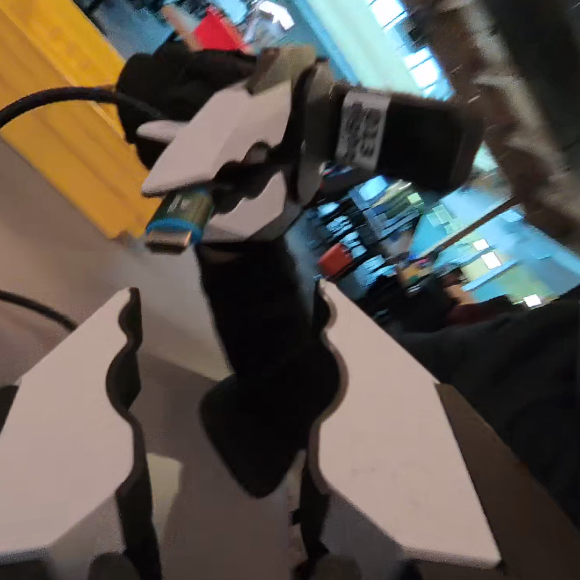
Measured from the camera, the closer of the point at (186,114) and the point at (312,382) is the point at (186,114).
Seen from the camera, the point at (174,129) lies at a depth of 195 millimeters.
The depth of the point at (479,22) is 5287 millimeters.
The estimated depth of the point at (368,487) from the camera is 69 millimeters.
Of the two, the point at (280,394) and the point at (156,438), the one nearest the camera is the point at (156,438).
